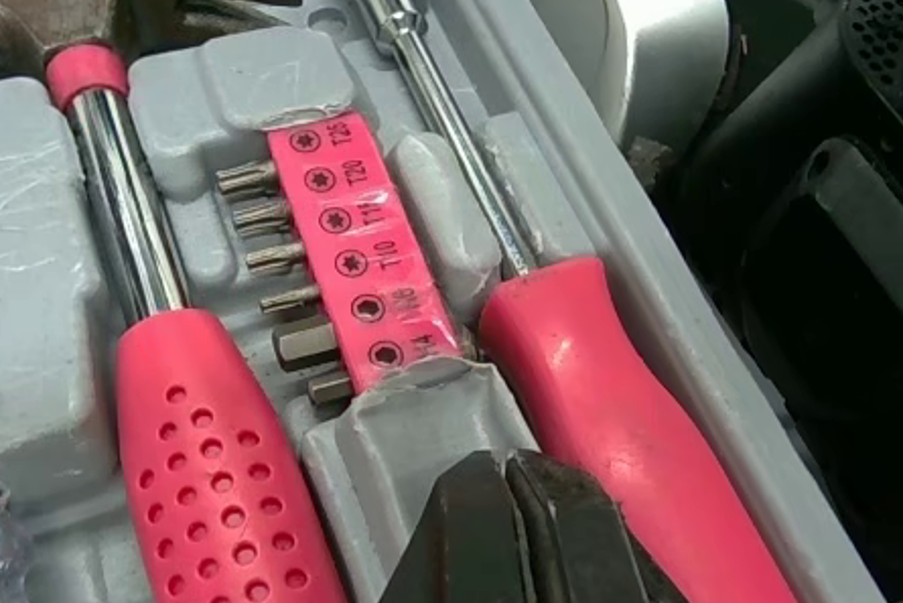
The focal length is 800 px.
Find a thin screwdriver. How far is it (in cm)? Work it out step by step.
Location: (605, 417)
Edge pixels: (540, 444), (653, 377)
Size in the image = √((653 - 540)² + (444 - 377)²) = 131 px
Actual size ≈ 1.8 cm
Distance from the camera = focal length × actual size / size in the image = 800 × 1.8 / 131 = 11.0 cm
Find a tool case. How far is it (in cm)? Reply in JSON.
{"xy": [33, 313], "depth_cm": 10.3}
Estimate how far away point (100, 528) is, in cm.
10.5
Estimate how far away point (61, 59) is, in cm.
12.2
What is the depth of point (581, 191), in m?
0.122
